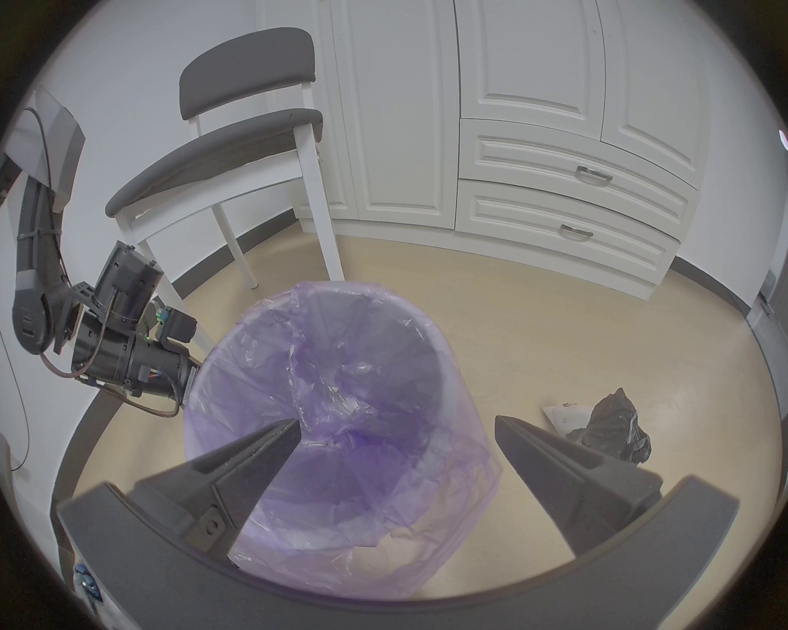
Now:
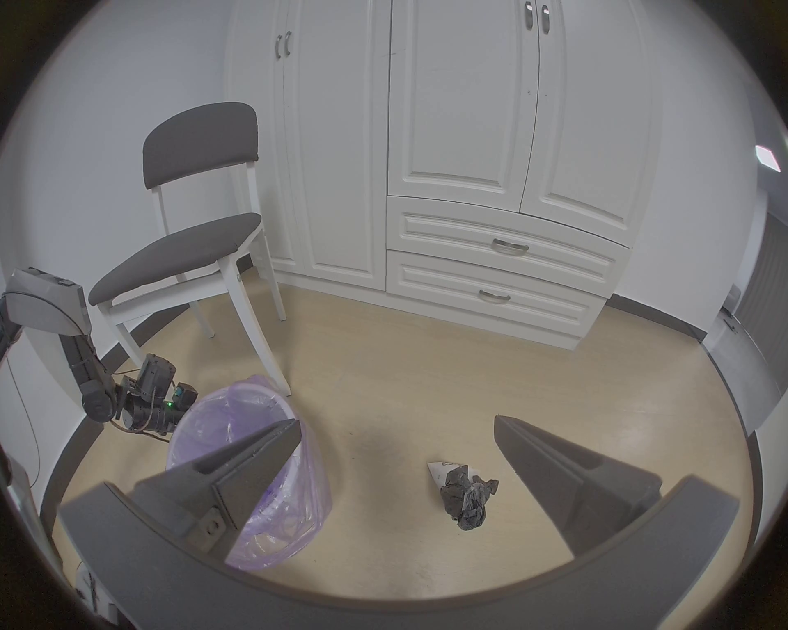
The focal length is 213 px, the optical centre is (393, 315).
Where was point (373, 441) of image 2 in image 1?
[472, 385]
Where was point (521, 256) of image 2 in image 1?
[605, 187]
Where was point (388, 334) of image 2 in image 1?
[463, 273]
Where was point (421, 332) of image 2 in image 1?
[497, 273]
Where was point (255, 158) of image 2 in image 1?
[311, 78]
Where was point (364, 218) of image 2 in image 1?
[432, 145]
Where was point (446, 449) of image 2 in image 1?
[556, 392]
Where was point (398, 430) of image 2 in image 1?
[499, 371]
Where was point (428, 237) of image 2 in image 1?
[507, 163]
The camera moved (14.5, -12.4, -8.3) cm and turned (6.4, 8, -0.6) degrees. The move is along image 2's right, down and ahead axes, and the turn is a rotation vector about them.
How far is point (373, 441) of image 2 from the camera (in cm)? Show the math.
Match in image 1: (472, 385)
Lens distortion: too large to triangulate
Depth by eye: about 46.6 cm
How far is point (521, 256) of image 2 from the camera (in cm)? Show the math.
Match in image 1: (605, 187)
Lens distortion: too large to triangulate
Depth by eye: about 57.5 cm
